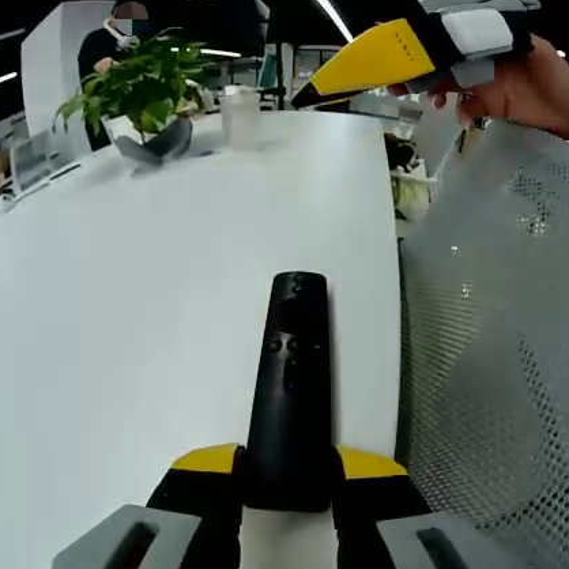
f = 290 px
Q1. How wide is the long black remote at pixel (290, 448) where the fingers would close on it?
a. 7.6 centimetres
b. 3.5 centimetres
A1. b

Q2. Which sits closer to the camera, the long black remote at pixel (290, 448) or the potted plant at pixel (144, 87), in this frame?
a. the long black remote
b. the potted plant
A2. a

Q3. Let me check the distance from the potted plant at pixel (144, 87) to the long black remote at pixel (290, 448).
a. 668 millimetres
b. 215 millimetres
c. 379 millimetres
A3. a

